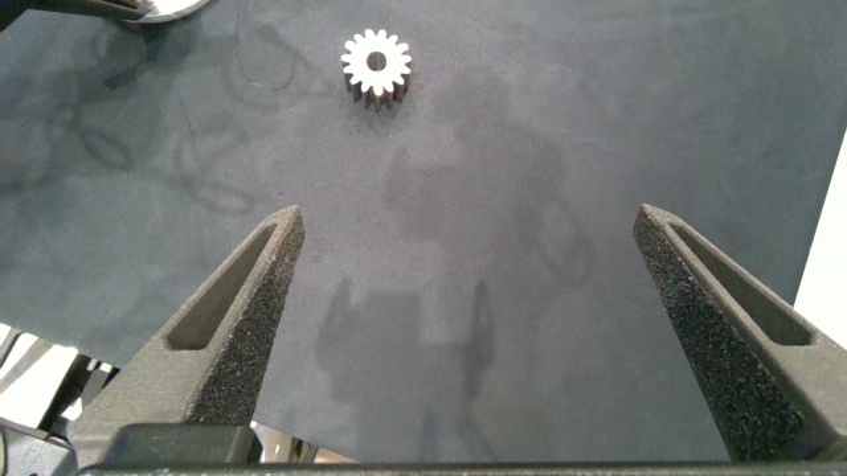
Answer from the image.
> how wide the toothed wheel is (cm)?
Roughly 4.7 cm
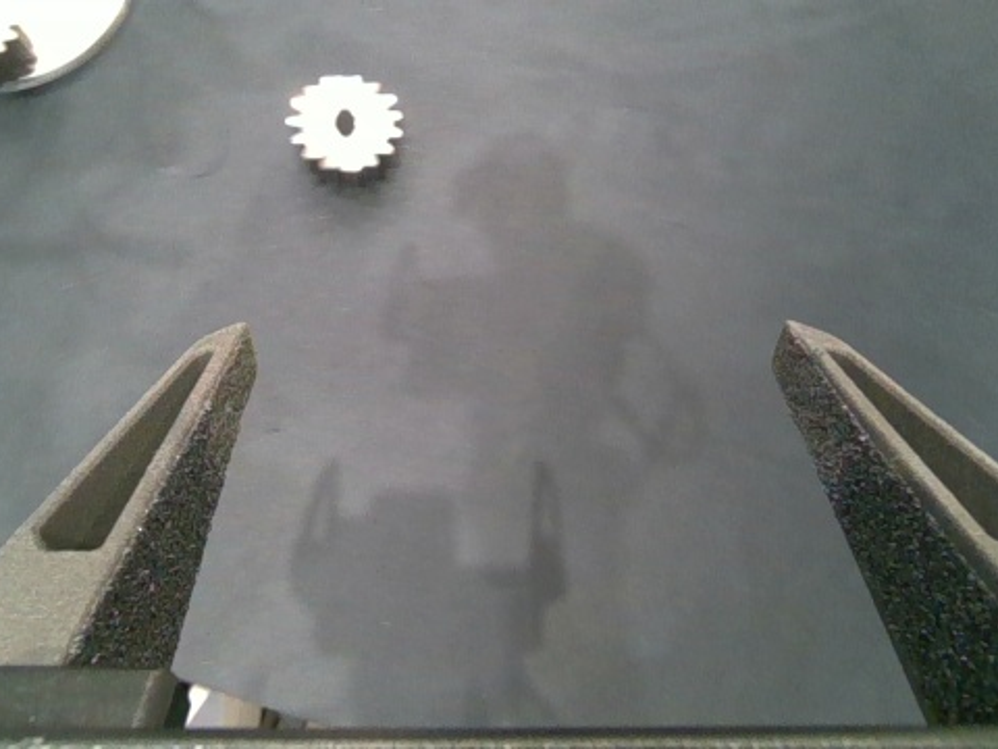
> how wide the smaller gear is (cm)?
Roughly 5.2 cm
